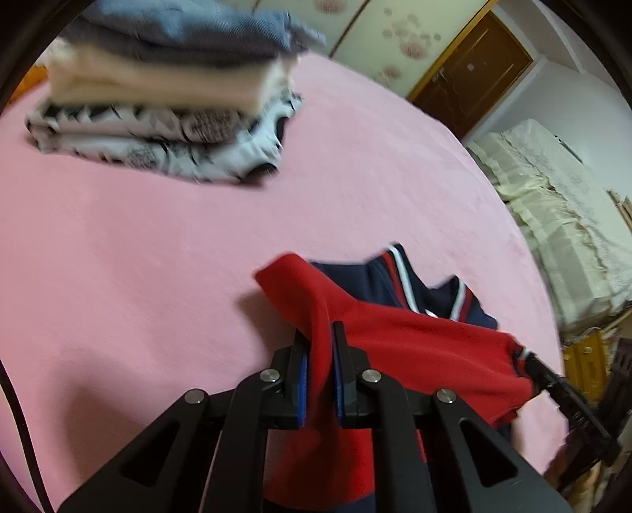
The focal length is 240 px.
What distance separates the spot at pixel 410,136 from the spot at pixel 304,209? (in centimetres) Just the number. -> 50.7
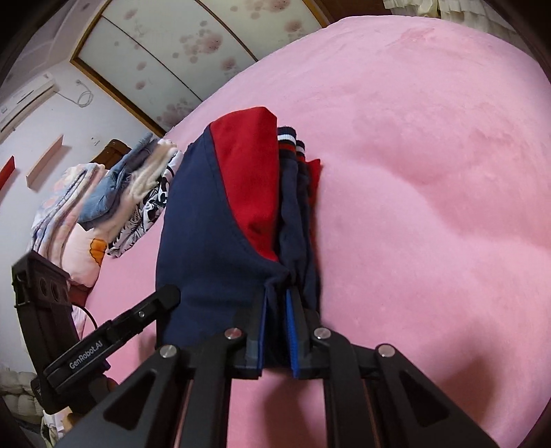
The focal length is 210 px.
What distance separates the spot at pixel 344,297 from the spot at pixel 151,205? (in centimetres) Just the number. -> 42.1
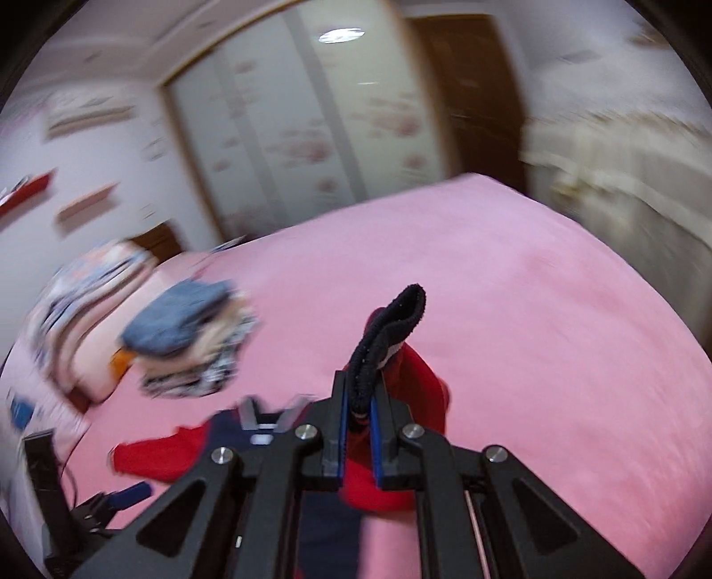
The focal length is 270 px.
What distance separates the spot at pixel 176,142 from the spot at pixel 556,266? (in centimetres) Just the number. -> 273.4
